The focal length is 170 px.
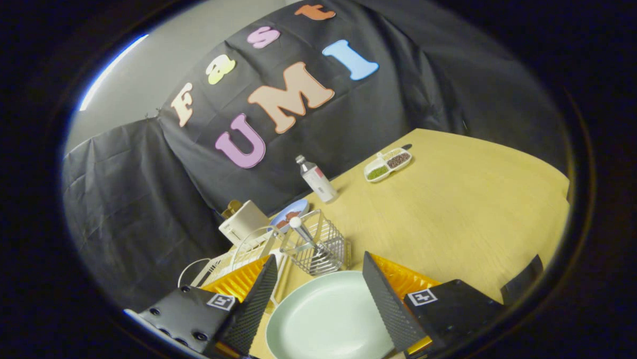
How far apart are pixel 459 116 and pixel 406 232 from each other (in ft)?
2.423

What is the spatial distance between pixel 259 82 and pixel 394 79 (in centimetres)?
68.7

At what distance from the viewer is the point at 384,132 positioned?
0.728 meters

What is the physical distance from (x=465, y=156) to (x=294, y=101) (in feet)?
2.560

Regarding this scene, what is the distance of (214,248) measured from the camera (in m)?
0.874

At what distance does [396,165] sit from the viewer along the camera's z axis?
43.3cm

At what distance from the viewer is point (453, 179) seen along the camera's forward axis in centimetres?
26.1

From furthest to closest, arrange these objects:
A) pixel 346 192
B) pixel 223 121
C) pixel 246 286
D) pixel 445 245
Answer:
1. pixel 223 121
2. pixel 346 192
3. pixel 445 245
4. pixel 246 286

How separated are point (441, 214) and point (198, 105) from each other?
4.503 feet

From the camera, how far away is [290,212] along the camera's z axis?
69.3 centimetres

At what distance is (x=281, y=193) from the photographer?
3.353 feet

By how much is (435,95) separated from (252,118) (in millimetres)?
934

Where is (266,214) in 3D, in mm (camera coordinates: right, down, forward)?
(-340, 258, 1077)

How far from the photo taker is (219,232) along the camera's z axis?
38.26 inches

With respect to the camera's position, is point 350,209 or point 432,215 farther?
point 350,209

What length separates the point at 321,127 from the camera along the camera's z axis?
2.694 ft

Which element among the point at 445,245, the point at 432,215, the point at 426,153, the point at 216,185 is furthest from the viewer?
the point at 216,185

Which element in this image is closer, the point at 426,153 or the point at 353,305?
the point at 353,305

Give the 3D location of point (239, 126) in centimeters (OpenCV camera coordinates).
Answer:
(-45.4, -35.5, 89.5)

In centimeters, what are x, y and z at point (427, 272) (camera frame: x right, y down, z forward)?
(12.9, 12.3, 14.6)

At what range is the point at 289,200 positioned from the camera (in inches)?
40.56

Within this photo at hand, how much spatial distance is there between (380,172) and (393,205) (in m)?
0.172
